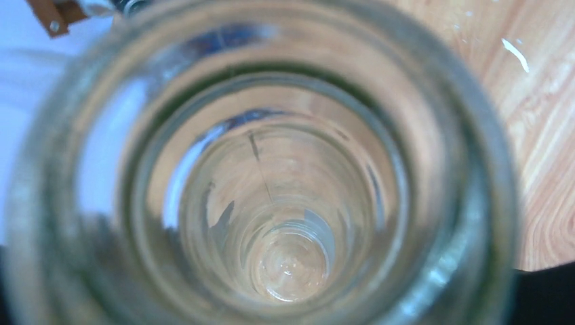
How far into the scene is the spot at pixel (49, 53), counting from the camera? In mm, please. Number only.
345
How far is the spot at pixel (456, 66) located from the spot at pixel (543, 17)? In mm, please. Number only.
71
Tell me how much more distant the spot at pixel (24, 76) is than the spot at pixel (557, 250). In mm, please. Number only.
88
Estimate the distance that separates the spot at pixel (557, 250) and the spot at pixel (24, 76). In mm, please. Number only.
567
